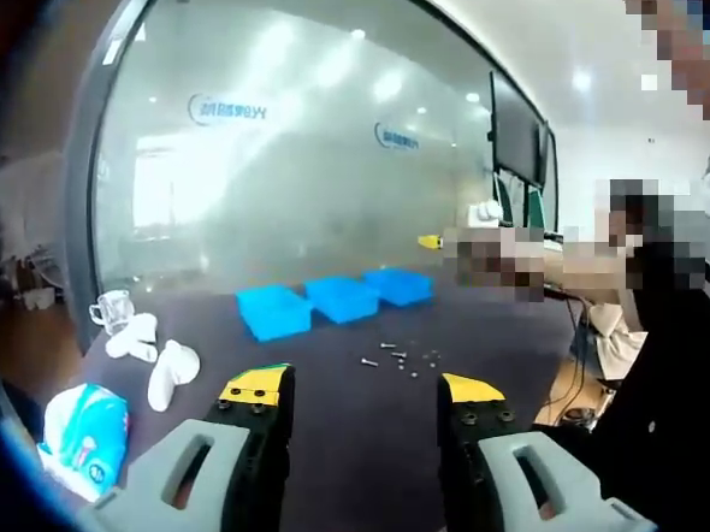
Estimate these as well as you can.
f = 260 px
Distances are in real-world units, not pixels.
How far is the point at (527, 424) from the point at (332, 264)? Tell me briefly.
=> Close to 74.1 cm.
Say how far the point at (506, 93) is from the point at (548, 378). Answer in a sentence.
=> That's roughly 100.0 cm.
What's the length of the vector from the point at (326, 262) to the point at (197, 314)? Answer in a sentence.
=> That's roughly 45.4 cm.
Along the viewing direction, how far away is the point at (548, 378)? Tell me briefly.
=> About 27.5 cm.
